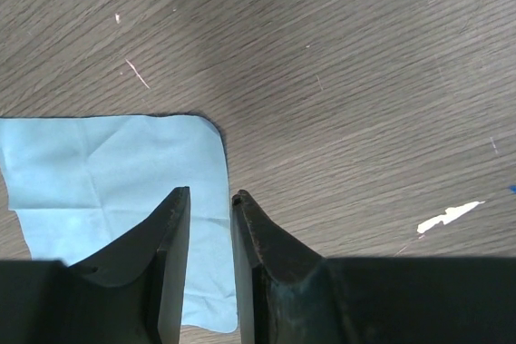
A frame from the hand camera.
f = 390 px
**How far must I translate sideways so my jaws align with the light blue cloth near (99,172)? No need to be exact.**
58 mm left

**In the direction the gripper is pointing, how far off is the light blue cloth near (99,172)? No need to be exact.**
41 mm

